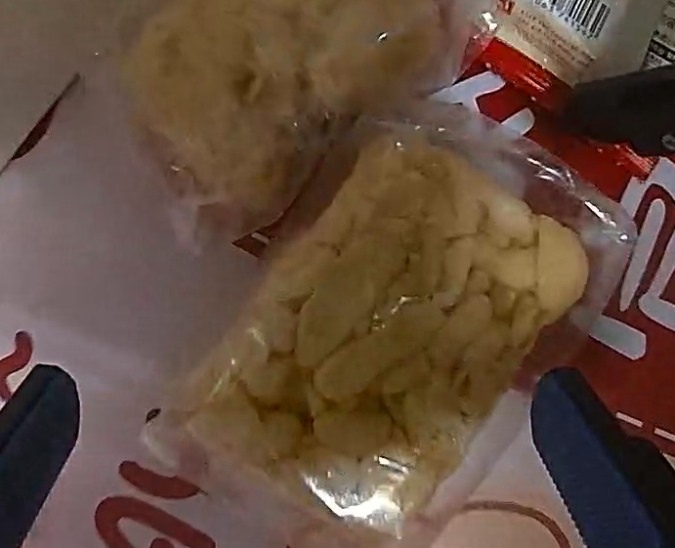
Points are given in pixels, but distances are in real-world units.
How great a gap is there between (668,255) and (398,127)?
9.1cm

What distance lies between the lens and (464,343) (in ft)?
0.411

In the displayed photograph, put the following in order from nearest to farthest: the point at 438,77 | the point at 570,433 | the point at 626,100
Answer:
1. the point at 570,433
2. the point at 626,100
3. the point at 438,77

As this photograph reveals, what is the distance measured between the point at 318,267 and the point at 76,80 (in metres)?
0.100

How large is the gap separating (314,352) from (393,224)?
1.23 inches

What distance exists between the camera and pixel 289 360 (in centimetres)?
12.5

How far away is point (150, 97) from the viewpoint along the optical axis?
0.133 metres

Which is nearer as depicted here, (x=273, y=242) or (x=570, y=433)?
(x=570, y=433)

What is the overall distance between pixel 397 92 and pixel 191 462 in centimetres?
10.5

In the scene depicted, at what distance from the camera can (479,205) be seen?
126 mm

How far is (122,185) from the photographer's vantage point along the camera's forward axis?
0.158m

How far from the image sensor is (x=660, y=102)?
11.1 cm

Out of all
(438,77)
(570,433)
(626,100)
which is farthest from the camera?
(438,77)

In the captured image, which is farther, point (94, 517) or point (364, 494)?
point (94, 517)

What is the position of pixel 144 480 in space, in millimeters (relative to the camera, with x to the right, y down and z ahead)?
(-52, 58, 153)

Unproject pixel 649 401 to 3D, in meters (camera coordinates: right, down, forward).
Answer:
(0.089, 0.038, 0.153)

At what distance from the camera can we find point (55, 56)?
0.146 metres

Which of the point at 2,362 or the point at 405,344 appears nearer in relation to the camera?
the point at 405,344

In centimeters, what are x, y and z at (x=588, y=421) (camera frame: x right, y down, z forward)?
(4.3, 2.6, 9.6)

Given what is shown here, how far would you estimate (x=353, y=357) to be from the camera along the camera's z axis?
0.125 metres

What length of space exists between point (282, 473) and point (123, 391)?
0.180ft

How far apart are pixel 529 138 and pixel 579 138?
0.052ft

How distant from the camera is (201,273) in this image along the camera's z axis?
0.157 meters
